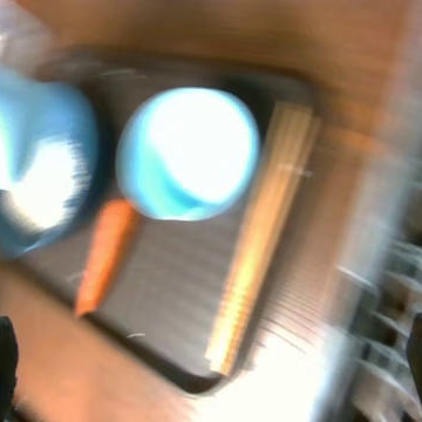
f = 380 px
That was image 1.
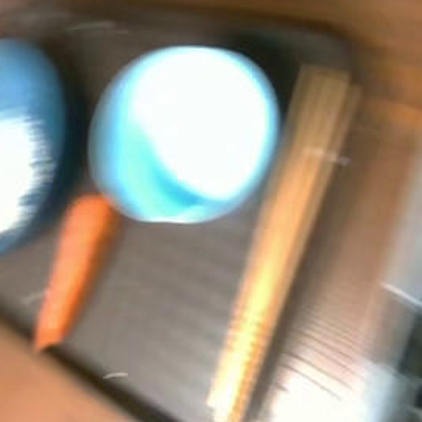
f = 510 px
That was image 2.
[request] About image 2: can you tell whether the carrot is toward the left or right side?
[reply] left
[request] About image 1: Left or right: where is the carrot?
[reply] left
